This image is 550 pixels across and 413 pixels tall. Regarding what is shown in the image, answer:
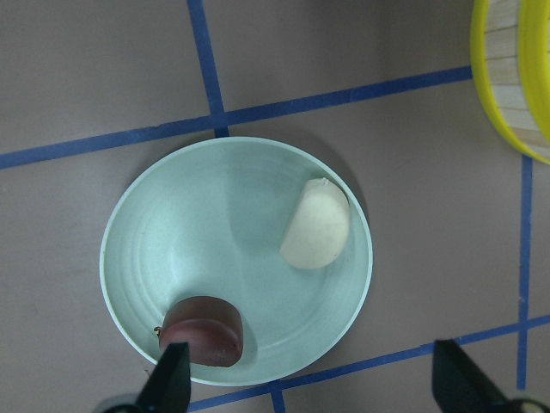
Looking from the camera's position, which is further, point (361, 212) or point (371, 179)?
point (371, 179)

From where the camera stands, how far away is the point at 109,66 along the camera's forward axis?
0.266m

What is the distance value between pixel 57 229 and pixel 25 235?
0.075 ft

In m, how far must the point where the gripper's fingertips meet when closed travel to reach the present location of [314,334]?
0.177

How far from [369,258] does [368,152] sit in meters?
0.081

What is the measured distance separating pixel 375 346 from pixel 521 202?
17.6 cm

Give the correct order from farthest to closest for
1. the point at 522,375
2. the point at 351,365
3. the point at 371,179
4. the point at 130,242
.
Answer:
the point at 522,375 > the point at 351,365 > the point at 371,179 > the point at 130,242

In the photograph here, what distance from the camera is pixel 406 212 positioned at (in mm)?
325

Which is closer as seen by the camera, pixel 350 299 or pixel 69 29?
pixel 69 29

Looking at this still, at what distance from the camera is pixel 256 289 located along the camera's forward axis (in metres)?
0.324

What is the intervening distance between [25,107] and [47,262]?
0.373ft

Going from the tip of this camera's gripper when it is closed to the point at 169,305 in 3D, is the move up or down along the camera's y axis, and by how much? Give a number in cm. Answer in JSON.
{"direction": "down", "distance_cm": 2.1}

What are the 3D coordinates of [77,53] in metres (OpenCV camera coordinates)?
(-0.133, -0.100, 0.261)

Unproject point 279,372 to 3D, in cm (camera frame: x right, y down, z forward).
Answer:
(0.1, 13.6, 32.5)

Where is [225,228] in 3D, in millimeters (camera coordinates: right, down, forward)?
(-41, 17, 306)

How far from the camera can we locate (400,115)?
0.301 metres

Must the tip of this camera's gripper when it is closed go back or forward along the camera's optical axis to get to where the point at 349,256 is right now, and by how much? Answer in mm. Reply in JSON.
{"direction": "forward", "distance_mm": 153}

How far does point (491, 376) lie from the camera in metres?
0.387

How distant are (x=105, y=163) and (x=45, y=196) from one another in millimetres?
49

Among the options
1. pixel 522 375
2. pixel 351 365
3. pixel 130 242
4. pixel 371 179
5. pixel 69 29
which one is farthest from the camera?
pixel 522 375

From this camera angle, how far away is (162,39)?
0.266 m

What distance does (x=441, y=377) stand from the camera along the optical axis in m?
0.137

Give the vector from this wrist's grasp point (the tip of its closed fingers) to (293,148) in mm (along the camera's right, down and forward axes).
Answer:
(-2, -98, 111)

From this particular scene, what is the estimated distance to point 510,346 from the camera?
1.244 feet

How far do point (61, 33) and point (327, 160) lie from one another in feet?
0.657

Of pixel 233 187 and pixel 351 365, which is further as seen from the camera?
pixel 351 365

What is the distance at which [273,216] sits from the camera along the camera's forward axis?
308 millimetres
